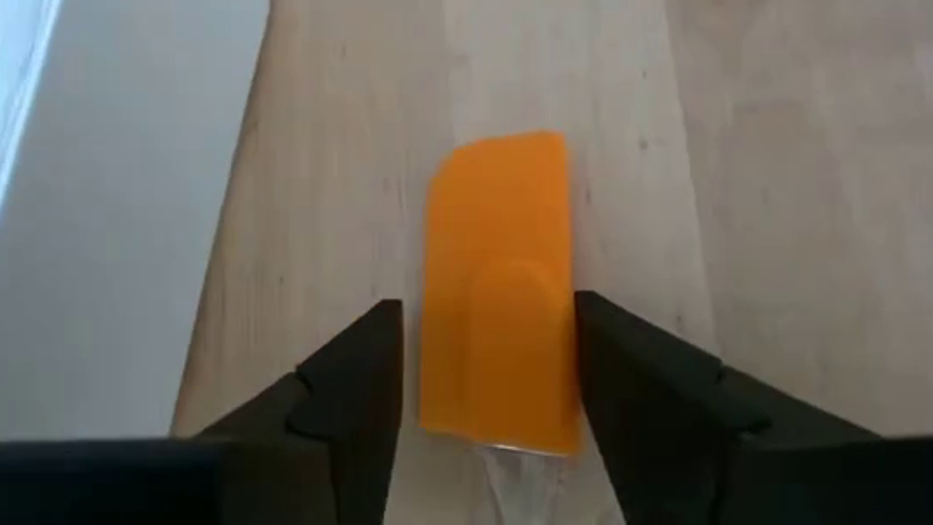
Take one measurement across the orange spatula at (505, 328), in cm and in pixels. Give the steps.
True size ≈ 2.7 cm
Opposite edges: (419, 334), (574, 325)
Size in pixels = √((574 - 419)² + (334 - 325)²) = 155 px
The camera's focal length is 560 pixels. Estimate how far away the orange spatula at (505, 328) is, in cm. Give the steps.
Distance = focal length × true size / size in pixels = 560 × 2.7 / 155 = 9.8 cm
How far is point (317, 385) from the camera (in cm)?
7.0
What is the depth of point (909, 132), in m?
0.093
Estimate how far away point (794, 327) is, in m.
0.093
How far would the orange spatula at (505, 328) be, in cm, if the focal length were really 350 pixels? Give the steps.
Distance = focal length × true size / size in pixels = 350 × 2.7 / 155 = 6.1 cm
